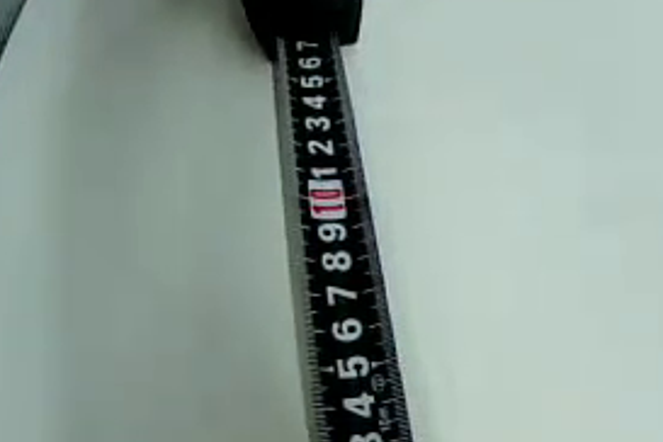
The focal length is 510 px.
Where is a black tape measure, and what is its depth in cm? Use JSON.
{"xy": [363, 433], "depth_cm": 12.4}
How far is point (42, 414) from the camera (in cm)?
13.9
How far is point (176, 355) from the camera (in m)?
0.144
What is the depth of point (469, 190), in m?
0.158
